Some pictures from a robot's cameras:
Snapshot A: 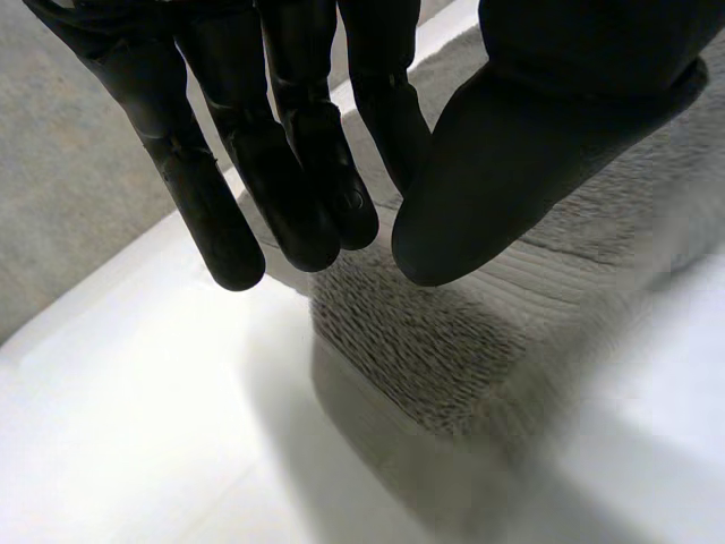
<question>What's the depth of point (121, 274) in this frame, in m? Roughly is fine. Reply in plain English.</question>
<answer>0.50 m, roughly.</answer>
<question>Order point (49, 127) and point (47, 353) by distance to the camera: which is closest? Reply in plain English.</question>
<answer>That would be point (47, 353).</answer>
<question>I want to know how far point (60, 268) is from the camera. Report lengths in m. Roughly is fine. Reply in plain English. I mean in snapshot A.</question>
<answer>Depth: 0.59 m.</answer>
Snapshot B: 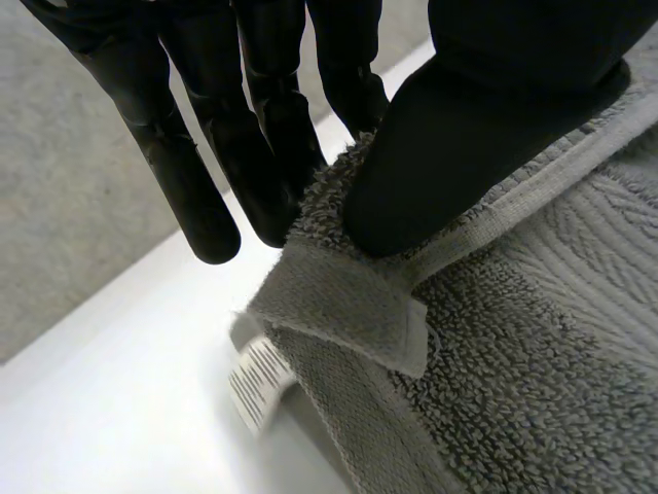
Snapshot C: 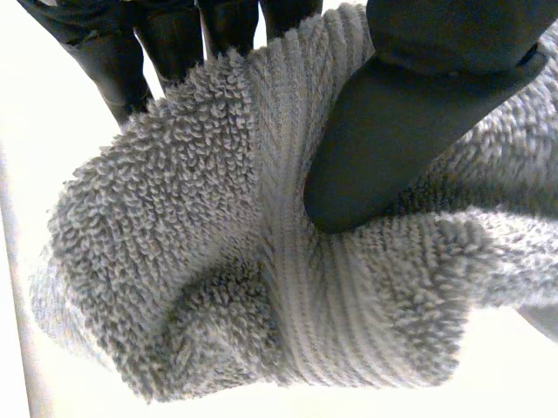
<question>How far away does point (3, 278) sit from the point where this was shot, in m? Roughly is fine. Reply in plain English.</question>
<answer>0.52 m, roughly.</answer>
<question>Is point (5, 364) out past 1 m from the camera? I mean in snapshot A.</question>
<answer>no</answer>
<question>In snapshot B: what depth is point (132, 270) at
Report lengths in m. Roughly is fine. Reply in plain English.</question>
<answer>That's 0.54 m.</answer>
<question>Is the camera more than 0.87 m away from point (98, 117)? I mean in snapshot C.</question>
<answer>no</answer>
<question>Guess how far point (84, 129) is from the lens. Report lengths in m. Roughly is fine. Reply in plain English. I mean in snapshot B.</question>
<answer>Somewhere near 0.51 m.</answer>
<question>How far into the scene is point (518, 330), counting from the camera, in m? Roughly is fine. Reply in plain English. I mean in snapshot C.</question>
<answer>It's roughly 0.58 m from the lens.</answer>
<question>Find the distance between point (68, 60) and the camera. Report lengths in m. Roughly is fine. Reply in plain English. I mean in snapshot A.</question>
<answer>0.54 m, roughly.</answer>
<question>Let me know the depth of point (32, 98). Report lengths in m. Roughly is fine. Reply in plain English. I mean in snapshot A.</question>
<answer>Approximately 0.53 m.</answer>
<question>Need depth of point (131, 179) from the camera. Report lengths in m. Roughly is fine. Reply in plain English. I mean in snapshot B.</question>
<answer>It's roughly 0.55 m from the lens.</answer>
